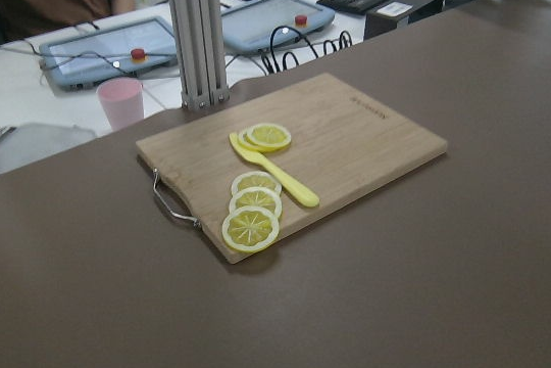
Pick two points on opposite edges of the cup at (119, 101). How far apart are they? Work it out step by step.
True size ~ 6.5 cm
Endpoints: (103, 108), (140, 93)
Size in pixels = sqrt((140 - 103)**2 + (108 - 93)**2) = 40 px
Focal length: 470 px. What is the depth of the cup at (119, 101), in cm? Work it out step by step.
Distance from the camera = focal length * true size / size in pixels = 470 * 6.5 / 40 = 76.4 cm
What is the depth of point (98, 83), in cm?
97.6
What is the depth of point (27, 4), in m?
1.355
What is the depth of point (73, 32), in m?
1.173
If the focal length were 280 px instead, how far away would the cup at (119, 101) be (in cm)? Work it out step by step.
Distance from the camera = focal length * true size / size in pixels = 280 * 6.5 / 40 = 45.5 cm
